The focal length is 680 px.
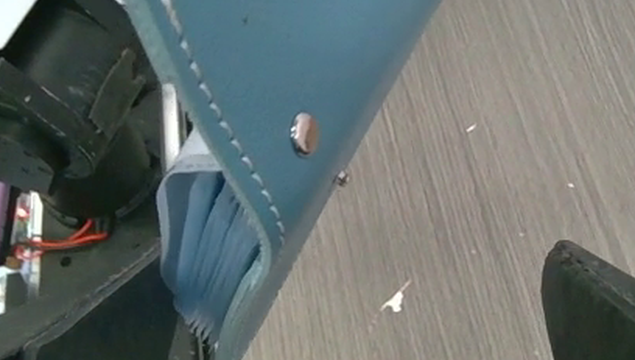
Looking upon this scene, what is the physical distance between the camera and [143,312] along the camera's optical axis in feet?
0.42

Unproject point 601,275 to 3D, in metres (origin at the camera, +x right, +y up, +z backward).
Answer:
(0.049, -0.017, -0.113)

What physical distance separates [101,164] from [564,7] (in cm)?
32.0

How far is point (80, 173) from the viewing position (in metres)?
0.31

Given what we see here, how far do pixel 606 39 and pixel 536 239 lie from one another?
0.16 metres

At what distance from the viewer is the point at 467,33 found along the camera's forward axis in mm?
451

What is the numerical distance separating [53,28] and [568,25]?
12.85 inches

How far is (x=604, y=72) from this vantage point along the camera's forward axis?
16.82 inches

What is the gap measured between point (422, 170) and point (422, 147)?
0.02 m

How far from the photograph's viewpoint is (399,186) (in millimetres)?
400

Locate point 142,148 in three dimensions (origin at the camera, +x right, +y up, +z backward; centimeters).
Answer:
(-9.8, 1.8, -39.1)

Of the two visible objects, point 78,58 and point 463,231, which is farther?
point 463,231

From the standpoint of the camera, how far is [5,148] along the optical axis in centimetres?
29.6

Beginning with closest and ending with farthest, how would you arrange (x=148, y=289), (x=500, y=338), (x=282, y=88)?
1. (x=282, y=88)
2. (x=148, y=289)
3. (x=500, y=338)

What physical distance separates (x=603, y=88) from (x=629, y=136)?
0.04 meters

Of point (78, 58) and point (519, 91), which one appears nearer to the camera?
point (78, 58)

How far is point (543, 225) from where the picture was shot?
381 mm

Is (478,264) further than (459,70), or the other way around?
(459,70)

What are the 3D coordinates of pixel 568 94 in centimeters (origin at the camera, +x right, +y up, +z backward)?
(16.2, 5.5, -42.1)

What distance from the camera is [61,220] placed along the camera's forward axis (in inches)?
15.45

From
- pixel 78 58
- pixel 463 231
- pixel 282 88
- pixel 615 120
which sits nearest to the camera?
pixel 282 88

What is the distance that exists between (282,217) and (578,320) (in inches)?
2.45

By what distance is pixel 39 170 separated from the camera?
304mm
